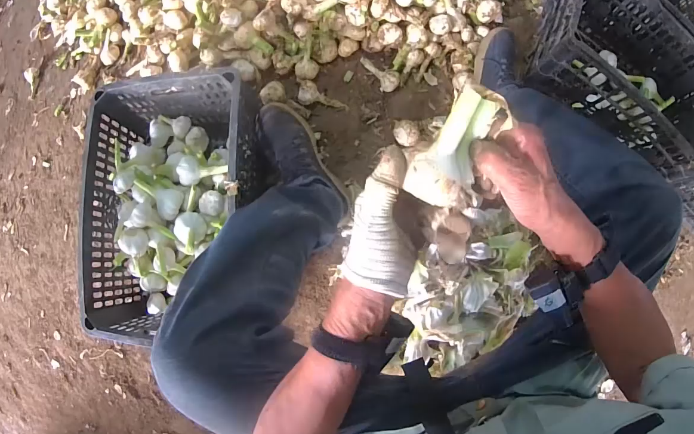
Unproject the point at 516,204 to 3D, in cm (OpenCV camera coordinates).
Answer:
(14.5, -0.8, 29.2)

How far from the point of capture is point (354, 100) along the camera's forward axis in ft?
2.489

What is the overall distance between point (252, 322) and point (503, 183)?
11.02 inches

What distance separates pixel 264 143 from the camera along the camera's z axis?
0.678 metres

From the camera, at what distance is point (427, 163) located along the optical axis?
277mm

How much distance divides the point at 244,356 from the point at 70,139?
2.681 feet

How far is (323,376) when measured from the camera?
311mm

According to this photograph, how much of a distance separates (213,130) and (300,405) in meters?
0.607

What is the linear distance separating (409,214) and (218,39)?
0.624 meters

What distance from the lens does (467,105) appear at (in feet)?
0.886

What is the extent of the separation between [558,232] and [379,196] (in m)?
0.171

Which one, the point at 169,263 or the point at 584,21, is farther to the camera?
the point at 584,21

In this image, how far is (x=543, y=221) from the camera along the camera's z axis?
29.4cm

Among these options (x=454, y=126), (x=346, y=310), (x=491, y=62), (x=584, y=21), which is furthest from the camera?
(x=584, y=21)

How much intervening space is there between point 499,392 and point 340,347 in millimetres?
246

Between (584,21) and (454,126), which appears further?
(584,21)

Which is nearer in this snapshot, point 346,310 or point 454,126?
point 454,126

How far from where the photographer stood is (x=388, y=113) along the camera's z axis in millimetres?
752

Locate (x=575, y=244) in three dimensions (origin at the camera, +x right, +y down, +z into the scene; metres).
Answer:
(0.211, 0.031, 0.292)

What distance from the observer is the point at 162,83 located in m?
0.535

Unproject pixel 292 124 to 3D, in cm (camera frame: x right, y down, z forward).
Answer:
(-10.0, -16.8, 64.9)

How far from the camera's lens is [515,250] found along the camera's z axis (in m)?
0.661

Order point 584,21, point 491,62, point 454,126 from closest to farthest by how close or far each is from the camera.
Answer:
point 454,126, point 491,62, point 584,21
